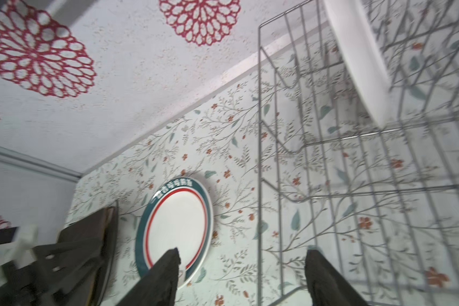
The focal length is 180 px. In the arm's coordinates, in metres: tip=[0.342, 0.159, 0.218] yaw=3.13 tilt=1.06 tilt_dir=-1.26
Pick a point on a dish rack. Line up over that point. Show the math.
Dish rack: at (389, 197)
Where the gripper would land: (313, 261)
Offset right in the image ≈ 0.108 m
Offset up in the image ≈ 0.068 m
Image right, in the arm's axes = (cos(yaw), sin(yaw)) = (cos(3.13), sin(3.13)) = (-1.000, 0.012)
Image up, in the arm's axes = (-sin(yaw), cos(yaw)) = (-0.012, -1.000)
Move = offset right × image right + offset up × image up = 0.108 × (-1.000, 0.012) + 0.068 × (-0.012, -1.000) = (-0.109, -0.067) m
New position = tip + move = (0.342, 0.159) + (-0.109, -0.067) = (0.233, 0.092) m
Distance to move = √((-0.109)² + (-0.067)²) = 0.128 m
Lined up to begin with (within 0.02 m)? 0.128 ≥ 0.02, so no
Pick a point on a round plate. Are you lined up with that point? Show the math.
Round plate: at (175, 224)
Where the gripper would land: (313, 261)
Offset right in the image ≈ -0.266 m
Offset up in the image ≈ 0.068 m
Image right, in the arm's axes = (cos(yaw), sin(yaw)) = (cos(3.13), sin(3.13)) = (-1.000, 0.012)
Image up, in the arm's axes = (-sin(yaw), cos(yaw)) = (-0.012, -1.000)
Move = offset right × image right + offset up × image up = -0.266 × (-1.000, 0.012) + 0.068 × (-0.012, -1.000) = (0.265, -0.071) m
New position = tip + move = (0.342, 0.159) + (0.265, -0.071) = (0.607, 0.088) m
Distance to move = √(0.265² + (-0.071)²) = 0.274 m
Lined up (within 0.02 m)? 0.274 ≥ 0.02, so no
